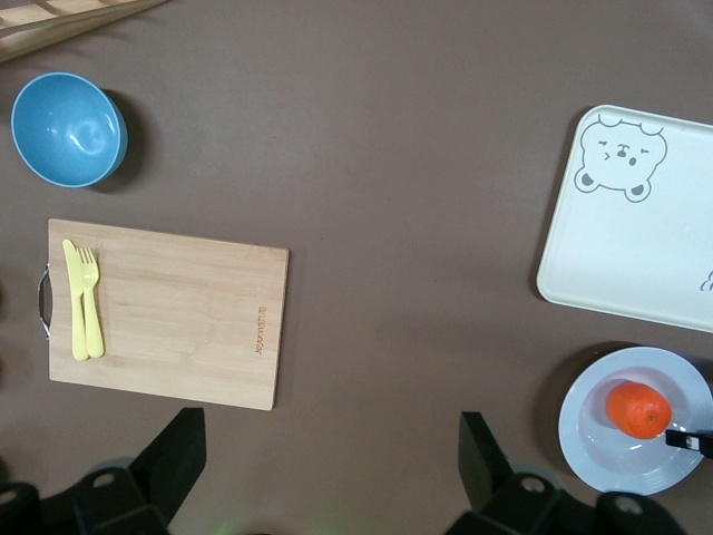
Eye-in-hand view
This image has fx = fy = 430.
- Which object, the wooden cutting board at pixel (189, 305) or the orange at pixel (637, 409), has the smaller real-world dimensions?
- the orange
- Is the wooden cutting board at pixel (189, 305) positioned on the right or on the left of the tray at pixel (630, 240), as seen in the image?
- left
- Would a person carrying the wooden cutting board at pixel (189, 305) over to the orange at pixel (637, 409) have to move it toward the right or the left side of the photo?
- right
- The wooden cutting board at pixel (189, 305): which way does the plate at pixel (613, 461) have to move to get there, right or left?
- left
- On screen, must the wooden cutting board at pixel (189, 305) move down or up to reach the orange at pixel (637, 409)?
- down
